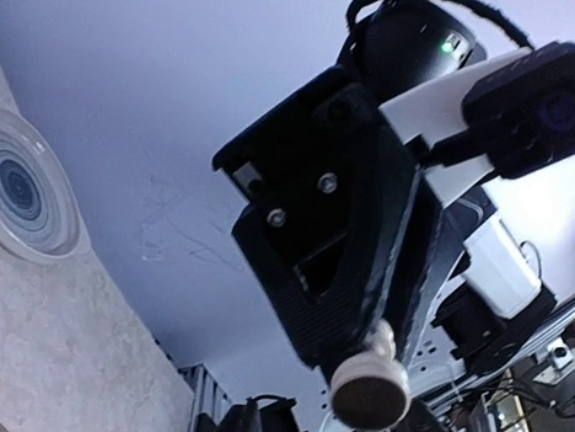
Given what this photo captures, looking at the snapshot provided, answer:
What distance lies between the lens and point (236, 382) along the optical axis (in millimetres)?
696

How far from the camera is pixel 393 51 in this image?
0.705ft

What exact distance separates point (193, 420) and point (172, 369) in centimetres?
7.8

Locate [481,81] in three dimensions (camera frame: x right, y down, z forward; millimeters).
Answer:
(69, -48, 140)

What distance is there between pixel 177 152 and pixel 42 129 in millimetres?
218

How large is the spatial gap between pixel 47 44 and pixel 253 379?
625 mm

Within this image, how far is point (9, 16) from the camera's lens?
1.742 ft

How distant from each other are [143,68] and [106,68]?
57 millimetres

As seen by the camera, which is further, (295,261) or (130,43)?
(130,43)

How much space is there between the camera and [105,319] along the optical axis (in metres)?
0.479

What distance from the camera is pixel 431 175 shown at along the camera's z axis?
162mm

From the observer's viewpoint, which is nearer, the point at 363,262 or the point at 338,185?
the point at 363,262

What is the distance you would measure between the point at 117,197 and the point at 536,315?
0.569 m

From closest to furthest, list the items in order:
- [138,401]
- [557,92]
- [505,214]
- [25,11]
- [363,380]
1. [363,380]
2. [557,92]
3. [138,401]
4. [25,11]
5. [505,214]

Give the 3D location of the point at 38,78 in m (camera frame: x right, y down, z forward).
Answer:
(-0.377, -0.201, 0.557)

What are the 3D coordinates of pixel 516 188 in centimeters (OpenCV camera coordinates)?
(37.9, -4.4, 65.1)

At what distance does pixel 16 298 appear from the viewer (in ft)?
1.118

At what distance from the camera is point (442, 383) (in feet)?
2.337

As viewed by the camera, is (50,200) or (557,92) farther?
(50,200)

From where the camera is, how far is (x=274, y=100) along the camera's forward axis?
0.595 meters

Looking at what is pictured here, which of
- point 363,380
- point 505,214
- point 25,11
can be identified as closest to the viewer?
point 363,380

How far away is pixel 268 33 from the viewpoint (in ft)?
1.876

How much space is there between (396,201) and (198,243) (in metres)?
0.548
